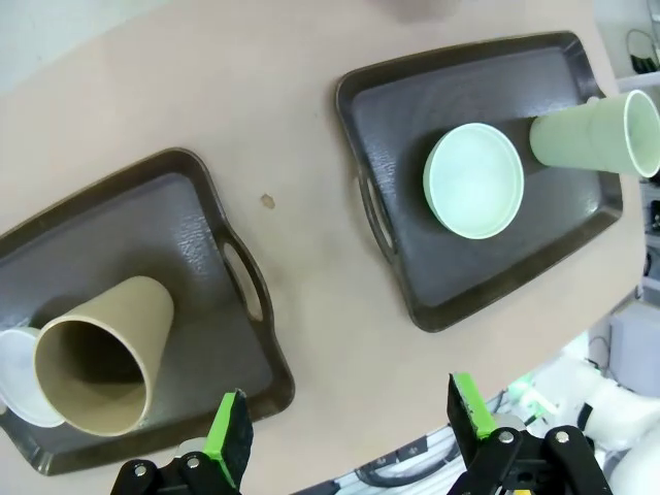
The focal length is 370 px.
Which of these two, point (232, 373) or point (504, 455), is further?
point (232, 373)

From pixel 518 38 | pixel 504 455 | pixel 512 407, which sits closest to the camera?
pixel 504 455

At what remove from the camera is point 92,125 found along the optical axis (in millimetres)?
293

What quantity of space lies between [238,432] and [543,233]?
0.512 m

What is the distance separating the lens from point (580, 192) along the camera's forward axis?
0.483 meters

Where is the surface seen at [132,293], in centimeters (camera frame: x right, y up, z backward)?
(-14.8, -2.9, -26.2)

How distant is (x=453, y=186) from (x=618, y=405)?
51.2 cm

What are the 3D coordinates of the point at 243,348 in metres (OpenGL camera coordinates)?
(-0.083, -0.096, -0.374)

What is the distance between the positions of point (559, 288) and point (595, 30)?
481 mm

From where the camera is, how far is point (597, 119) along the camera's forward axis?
0.292 metres

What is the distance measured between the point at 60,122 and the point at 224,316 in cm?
25.7

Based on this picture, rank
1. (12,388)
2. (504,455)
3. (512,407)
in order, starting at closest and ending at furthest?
(504,455) → (12,388) → (512,407)

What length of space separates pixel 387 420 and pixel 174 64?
1.602ft

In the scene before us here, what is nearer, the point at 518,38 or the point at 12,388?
the point at 12,388

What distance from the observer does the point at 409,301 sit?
413 mm

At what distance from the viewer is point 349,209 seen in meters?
0.392

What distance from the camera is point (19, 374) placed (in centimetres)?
28.1

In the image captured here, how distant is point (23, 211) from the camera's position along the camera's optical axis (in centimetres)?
27.8

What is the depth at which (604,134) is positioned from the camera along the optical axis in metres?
0.284

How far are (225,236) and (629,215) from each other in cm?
64.5

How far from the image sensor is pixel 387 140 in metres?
0.385

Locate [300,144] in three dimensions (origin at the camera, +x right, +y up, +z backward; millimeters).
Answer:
(-24, 111, -364)
